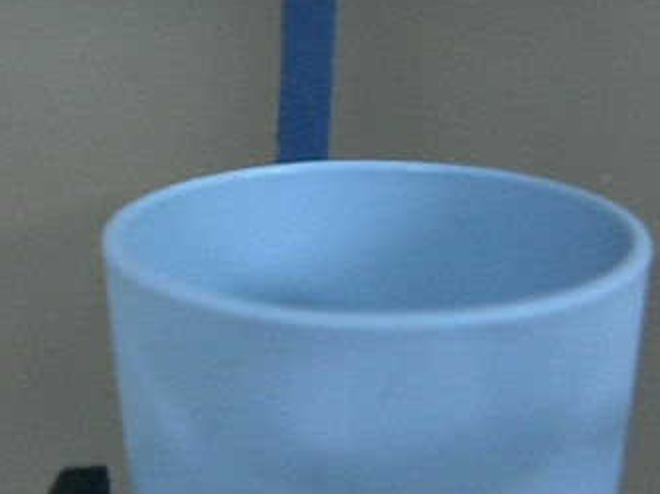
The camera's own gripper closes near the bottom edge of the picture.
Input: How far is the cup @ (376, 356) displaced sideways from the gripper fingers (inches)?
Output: left by 0.1 inches
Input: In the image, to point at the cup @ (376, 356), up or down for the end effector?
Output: up
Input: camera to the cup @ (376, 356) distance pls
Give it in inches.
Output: approximately 5.5 inches
